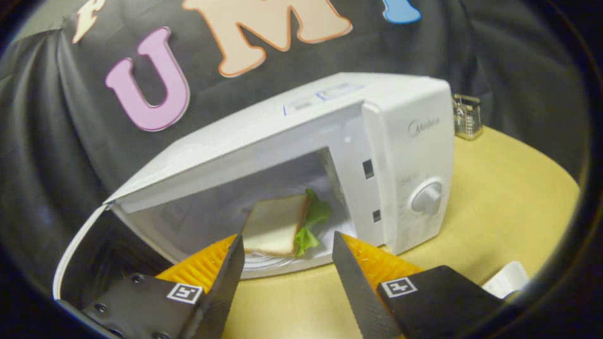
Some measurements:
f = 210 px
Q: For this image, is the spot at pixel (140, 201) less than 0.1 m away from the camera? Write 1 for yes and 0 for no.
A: 0
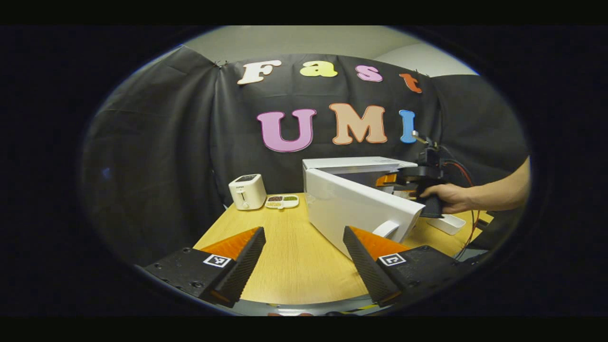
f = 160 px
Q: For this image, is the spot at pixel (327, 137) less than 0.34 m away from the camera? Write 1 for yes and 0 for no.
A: 0
